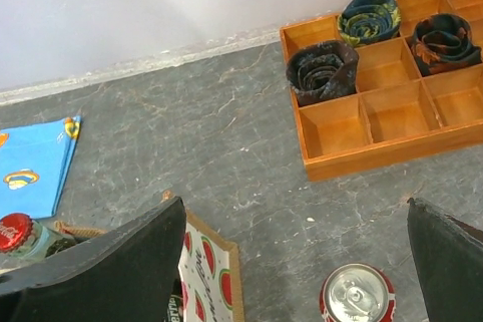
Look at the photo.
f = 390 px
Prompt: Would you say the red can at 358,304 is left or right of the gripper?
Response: Right, that's it.

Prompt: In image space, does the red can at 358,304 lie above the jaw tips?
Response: No.

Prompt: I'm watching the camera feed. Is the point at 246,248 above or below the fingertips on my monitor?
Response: The point at 246,248 appears below the fingertips in the picture.

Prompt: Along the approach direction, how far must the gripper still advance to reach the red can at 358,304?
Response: 1.2 inches from the fingertips.

